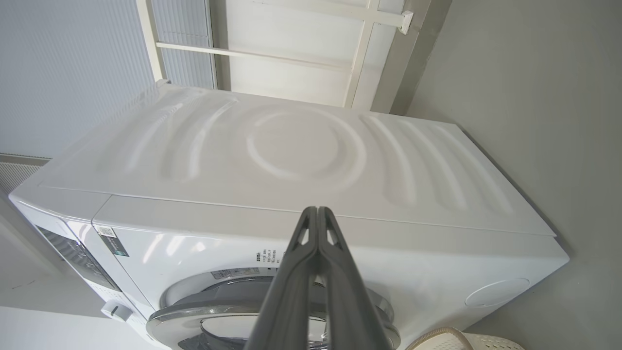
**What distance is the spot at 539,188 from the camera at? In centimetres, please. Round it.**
45cm

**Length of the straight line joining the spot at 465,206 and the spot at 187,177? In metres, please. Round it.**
0.42m

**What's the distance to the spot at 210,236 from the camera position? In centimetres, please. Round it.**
29cm

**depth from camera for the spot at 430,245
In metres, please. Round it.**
0.32m

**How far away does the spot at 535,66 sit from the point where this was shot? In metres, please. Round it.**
0.49m

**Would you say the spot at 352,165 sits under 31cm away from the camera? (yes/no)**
no

